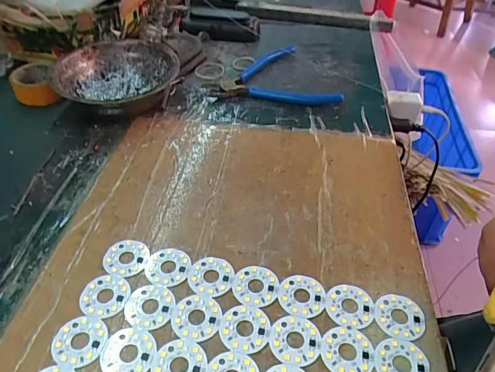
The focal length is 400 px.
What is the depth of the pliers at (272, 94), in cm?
45.7
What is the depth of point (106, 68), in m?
0.395
